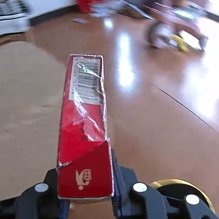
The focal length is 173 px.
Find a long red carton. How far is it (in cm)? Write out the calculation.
Position in the image: (84, 126)
Edge pixels: (59, 126), (106, 126)
Apparent size = 106 - 59 = 47 px
Actual size ≈ 2.4 cm
Depth = focal length × actual size / apparent size = 173 × 2.4 / 47 = 8.8 cm
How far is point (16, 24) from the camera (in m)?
0.92
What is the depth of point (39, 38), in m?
1.50
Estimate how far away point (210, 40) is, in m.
1.43
